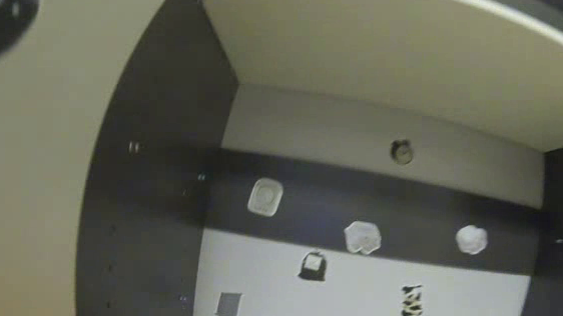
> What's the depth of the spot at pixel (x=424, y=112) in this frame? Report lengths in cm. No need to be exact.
About 40 cm
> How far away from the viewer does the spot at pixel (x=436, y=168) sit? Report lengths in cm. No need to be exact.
About 39 cm
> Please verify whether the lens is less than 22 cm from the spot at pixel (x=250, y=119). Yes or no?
No
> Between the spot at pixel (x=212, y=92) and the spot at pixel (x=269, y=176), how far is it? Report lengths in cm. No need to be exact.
About 14 cm
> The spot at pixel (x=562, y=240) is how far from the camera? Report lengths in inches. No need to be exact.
About 12 in
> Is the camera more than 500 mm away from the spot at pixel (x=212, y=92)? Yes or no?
No
